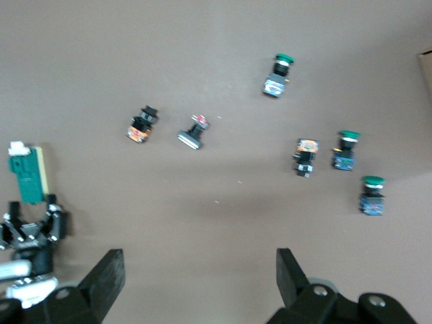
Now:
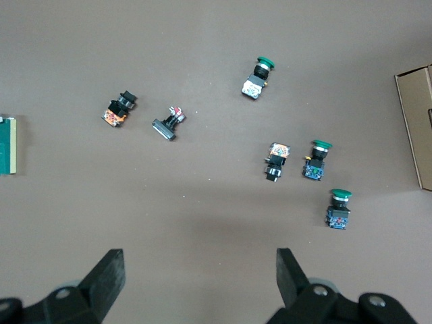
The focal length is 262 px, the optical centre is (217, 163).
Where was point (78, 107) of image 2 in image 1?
[100, 127]
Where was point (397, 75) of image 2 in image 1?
[421, 54]
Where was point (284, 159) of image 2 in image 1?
[313, 154]
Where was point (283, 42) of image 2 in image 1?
[299, 34]
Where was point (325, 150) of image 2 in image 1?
[353, 140]
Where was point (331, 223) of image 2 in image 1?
[366, 210]
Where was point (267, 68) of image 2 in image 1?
[287, 64]
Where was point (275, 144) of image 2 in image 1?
[302, 140]
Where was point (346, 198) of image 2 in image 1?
[379, 185]
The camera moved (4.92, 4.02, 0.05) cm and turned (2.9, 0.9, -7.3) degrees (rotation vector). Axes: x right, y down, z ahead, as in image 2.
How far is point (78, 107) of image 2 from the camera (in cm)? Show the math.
In image 1: (100, 127)
Lens distortion: small
With the camera's turn undone = (100, 127) rotated by (-2.9, -0.9, 7.3) degrees = (101, 125)
Shift in x = 101 − 78 = 23 px
Pixels from centre = 101 − 217 = -116 px
Depth = (focal length × move right − pixels from centre × move ahead) / shift = (262 × 4.92 − (-116) × 0.05) / 23 = (1289.04 − (-5.8)) / 23 = 1294.84 / 23 = 56.3 cm
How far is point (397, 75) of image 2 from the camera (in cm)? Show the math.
In image 1: (421, 54)
Lens distortion: small
With the camera's turn undone = (421, 54) rotated by (-2.9, -0.9, 7.3) degrees = (422, 96)
Shift in x = 422 − 397 = 25 px
Pixels from centre = 422 − 217 = 205 px
Depth = (focal length × move right − pixels from centre × move ahead) / shift = (262 × 4.92 − 205 × 0.05) / 25 = (1289.04 − 10.25) / 25 = 1278.79 / 25 = 51.2 cm
